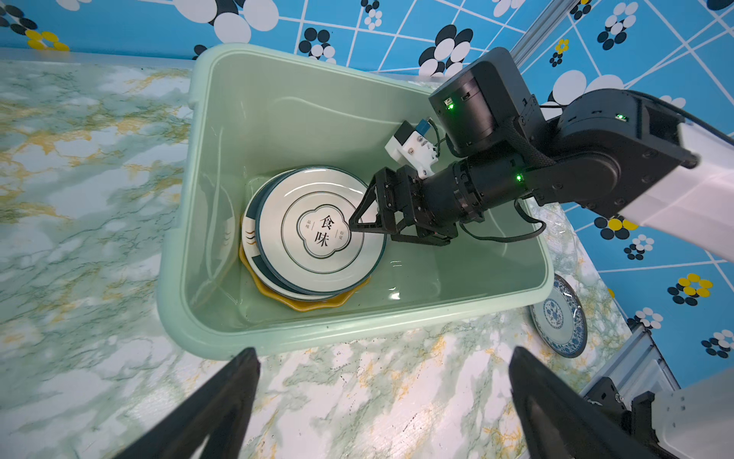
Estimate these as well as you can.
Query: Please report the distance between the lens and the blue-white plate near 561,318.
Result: Its depth is about 0.531 m.
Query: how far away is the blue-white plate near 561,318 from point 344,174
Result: I get 0.519 m.
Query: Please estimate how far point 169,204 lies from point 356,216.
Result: I'd say 0.252 m.
